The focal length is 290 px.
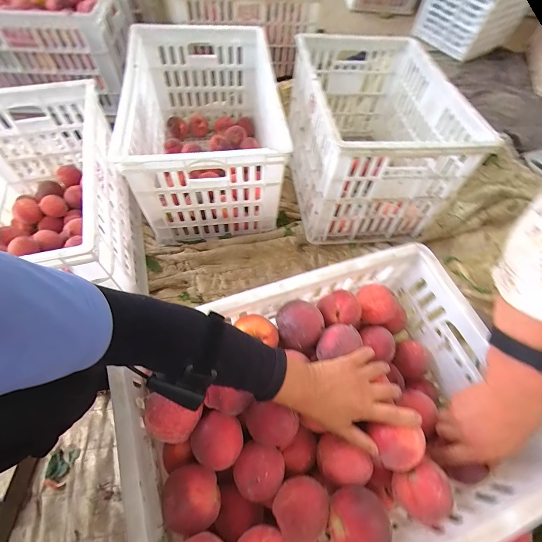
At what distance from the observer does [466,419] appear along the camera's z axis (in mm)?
377

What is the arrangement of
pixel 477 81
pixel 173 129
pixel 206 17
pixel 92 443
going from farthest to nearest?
pixel 477 81 → pixel 206 17 → pixel 173 129 → pixel 92 443

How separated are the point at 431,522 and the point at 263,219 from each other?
0.657 meters

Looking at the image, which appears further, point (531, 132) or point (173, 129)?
point (531, 132)

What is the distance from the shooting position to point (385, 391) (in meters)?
0.391

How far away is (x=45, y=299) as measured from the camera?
20.3 cm

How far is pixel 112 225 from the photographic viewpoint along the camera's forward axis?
0.607 meters

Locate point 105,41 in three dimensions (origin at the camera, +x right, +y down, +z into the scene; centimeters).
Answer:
(-47.6, -65.8, 83.8)

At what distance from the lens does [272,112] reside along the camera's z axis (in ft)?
3.323

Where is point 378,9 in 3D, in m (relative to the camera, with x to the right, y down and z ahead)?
(0.563, -1.380, 1.563)

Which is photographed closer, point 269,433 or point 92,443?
point 269,433

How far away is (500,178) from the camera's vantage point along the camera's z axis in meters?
0.969

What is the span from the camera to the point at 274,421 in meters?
0.361

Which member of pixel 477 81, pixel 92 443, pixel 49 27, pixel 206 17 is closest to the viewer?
pixel 92 443

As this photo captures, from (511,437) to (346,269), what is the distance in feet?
0.918

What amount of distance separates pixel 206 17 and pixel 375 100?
718mm

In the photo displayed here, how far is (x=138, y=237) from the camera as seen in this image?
2.556 ft

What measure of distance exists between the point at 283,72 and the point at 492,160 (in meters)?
0.845

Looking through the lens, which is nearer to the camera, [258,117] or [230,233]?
[230,233]

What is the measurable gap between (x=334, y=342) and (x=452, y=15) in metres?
1.624

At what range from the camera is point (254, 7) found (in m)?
0.963

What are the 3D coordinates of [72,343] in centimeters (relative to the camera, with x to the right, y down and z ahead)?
(-14.9, 5.4, 21.6)

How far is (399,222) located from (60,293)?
29.59 inches
